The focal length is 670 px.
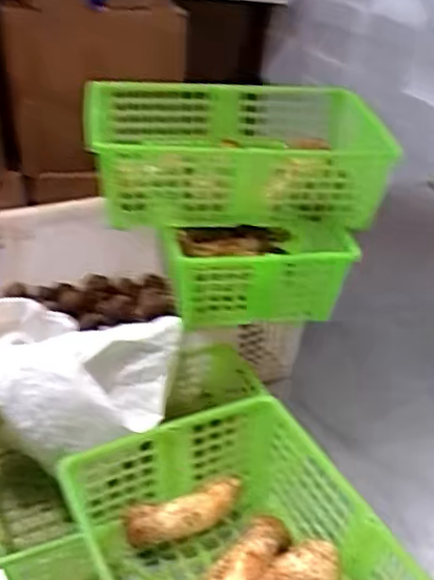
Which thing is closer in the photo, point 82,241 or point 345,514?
point 345,514

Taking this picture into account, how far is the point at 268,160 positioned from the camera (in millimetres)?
755

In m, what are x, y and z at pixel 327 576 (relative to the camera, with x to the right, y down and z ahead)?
(0.088, 0.228, 0.511)

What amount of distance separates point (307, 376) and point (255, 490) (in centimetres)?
36.7

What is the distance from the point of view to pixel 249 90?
92.4 centimetres

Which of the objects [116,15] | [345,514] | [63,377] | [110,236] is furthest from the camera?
[116,15]

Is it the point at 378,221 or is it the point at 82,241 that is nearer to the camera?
the point at 82,241

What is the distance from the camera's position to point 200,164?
2.470 feet

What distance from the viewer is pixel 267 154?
75.3 cm

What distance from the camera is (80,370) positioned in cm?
72.9

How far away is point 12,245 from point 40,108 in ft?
2.990

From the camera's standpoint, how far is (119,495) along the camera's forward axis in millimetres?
610

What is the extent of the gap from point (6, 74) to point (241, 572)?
1.620m

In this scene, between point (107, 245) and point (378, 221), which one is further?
point (378, 221)

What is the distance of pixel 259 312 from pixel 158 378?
0.506 feet

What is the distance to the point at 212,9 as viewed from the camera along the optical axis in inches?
95.88

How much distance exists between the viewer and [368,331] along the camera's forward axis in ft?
3.544

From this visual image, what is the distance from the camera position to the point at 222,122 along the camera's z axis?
93.7cm

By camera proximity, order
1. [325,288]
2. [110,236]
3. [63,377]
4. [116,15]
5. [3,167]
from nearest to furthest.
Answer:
1. [63,377]
2. [325,288]
3. [110,236]
4. [116,15]
5. [3,167]

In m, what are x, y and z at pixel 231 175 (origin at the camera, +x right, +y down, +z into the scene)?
(0.017, -0.127, 0.766)

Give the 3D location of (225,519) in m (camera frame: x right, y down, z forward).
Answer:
(0.008, 0.221, 0.629)

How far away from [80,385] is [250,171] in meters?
0.300

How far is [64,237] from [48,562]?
55.8cm
